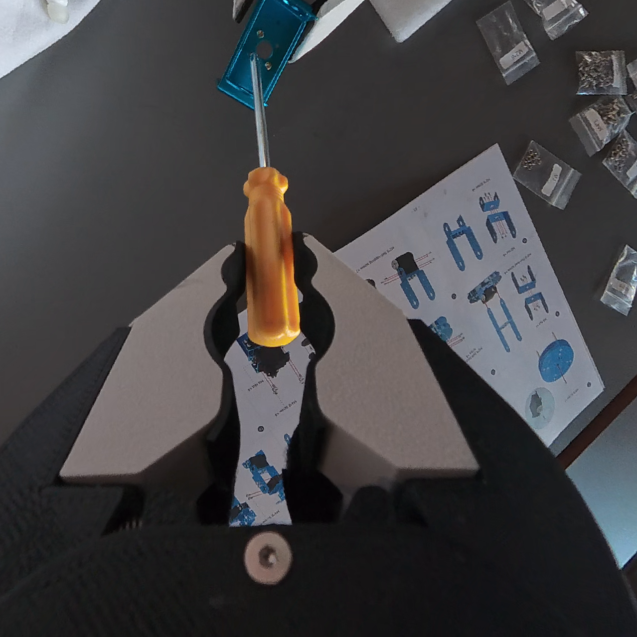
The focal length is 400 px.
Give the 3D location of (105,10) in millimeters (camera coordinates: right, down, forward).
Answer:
(-150, -217, 245)

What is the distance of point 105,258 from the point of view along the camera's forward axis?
0.919ft

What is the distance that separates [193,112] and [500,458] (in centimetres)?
30.1

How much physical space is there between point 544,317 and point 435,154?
197mm

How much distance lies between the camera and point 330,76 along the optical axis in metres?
0.308

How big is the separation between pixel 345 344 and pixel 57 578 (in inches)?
2.44

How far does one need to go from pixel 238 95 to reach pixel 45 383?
250 millimetres

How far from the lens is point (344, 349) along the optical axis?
9.0 cm

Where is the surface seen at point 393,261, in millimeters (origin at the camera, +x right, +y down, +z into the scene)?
(60, -51, 347)

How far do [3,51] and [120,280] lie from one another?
160 mm

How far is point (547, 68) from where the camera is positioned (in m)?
0.372

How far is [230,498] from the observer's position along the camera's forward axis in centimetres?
35.2

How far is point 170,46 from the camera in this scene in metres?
0.264

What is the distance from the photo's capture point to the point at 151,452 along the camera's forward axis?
0.067 meters

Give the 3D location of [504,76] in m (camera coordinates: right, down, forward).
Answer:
(0.162, -0.218, 0.357)

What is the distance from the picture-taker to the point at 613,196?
42.6 centimetres

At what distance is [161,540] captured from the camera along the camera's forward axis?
5.3 cm
